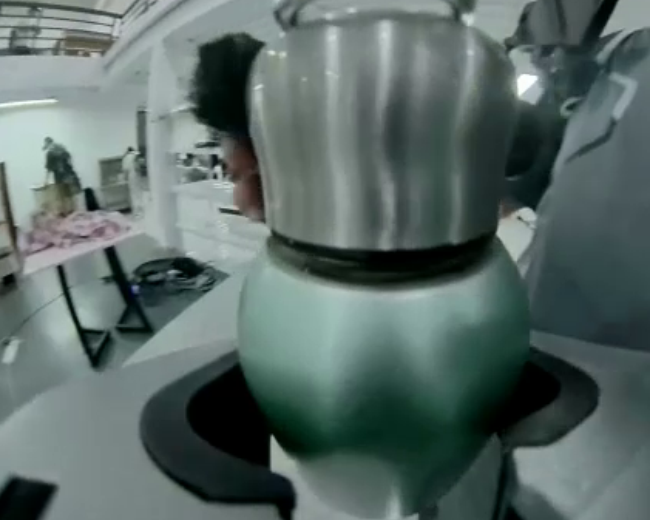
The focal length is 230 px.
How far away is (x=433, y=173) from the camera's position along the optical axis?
8.9 centimetres

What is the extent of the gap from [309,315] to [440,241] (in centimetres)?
7.3

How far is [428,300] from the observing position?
0.100 meters

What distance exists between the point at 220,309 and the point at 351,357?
0.716 m

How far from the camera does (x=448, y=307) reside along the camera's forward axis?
9.9cm

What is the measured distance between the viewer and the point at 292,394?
122 millimetres

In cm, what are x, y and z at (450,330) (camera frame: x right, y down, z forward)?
(5.7, 3.5, 9.9)

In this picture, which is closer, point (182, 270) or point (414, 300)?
point (414, 300)

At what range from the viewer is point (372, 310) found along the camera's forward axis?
10.5 centimetres

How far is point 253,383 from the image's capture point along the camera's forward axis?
0.136 meters

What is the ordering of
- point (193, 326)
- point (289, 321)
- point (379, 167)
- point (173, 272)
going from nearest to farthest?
1. point (379, 167)
2. point (289, 321)
3. point (193, 326)
4. point (173, 272)

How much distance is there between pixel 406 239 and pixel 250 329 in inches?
3.77

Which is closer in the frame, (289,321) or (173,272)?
(289,321)

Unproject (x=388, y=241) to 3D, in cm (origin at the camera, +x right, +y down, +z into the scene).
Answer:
(2.8, -0.8, 10.1)

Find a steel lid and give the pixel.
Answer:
[374,131]

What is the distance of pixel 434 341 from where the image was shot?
10.0 centimetres

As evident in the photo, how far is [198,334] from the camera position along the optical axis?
0.639 m
